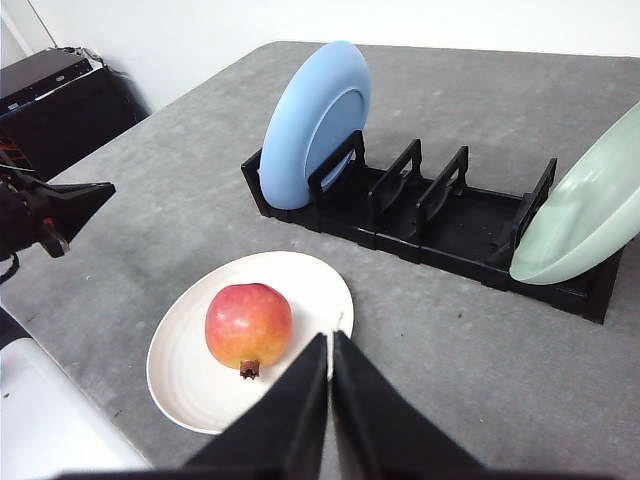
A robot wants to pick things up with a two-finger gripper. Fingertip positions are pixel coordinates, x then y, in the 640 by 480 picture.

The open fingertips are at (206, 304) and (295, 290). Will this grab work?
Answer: No

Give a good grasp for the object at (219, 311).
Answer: [[203, 326], [294, 321]]

